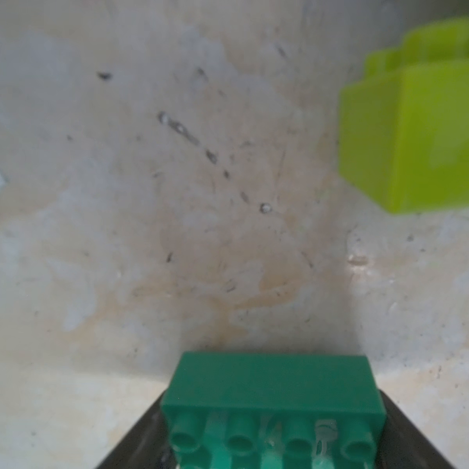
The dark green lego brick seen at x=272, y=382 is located 22 millimeters from the end effector's fingertips.
